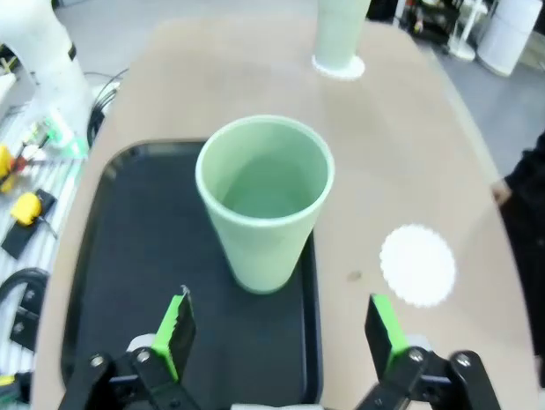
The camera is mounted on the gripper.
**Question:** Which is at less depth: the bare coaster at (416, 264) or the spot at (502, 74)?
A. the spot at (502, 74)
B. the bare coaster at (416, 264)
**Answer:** B

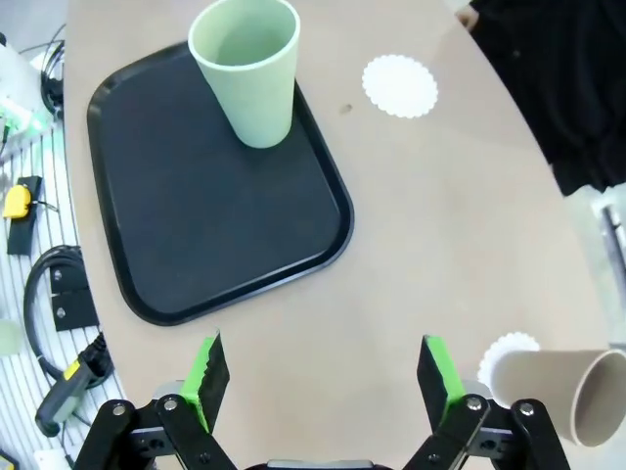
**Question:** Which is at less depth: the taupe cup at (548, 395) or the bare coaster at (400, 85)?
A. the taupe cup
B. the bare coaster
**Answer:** A

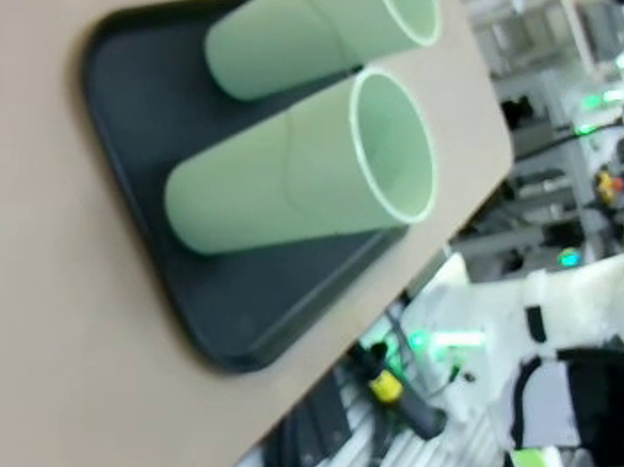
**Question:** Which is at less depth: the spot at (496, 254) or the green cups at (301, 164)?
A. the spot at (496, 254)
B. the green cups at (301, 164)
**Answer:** B

